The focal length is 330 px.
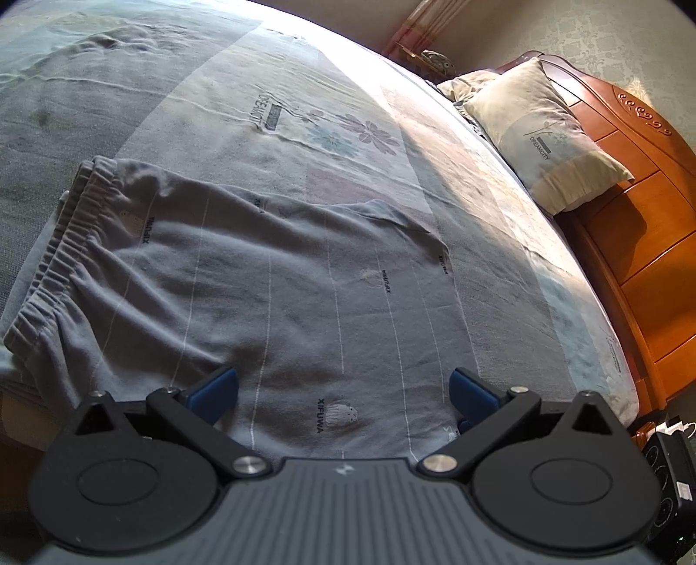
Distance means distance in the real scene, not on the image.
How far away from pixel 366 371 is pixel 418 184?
1.042 ft

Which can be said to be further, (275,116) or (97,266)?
(275,116)

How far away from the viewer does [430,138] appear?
0.595 m

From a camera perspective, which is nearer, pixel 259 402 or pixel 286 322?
pixel 259 402

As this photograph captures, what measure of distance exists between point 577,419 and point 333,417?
128mm

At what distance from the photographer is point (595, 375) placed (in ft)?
1.388

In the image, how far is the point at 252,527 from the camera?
4.1 cm

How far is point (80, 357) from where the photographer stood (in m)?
0.103

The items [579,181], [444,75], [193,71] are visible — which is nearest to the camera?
[193,71]

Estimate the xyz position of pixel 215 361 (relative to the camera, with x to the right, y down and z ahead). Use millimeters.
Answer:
(-62, 33, 144)

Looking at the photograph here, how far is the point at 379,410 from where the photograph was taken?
0.623 feet

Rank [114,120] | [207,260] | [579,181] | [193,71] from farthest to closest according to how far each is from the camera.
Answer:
[579,181] → [193,71] → [114,120] → [207,260]

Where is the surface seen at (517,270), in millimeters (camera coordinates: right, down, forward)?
(267, -35, 451)

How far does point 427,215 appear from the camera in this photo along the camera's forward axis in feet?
1.257

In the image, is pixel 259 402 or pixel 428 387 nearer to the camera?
pixel 259 402

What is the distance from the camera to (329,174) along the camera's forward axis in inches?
12.73

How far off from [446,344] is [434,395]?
0.154 feet

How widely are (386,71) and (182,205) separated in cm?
102.7

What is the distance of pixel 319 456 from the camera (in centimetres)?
15.5

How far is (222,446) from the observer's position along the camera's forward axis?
0.066 m

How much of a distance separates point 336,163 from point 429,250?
0.147 meters

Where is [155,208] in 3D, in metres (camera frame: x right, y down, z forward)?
(-0.115, -0.051, 0.168)

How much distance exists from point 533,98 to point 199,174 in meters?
1.168
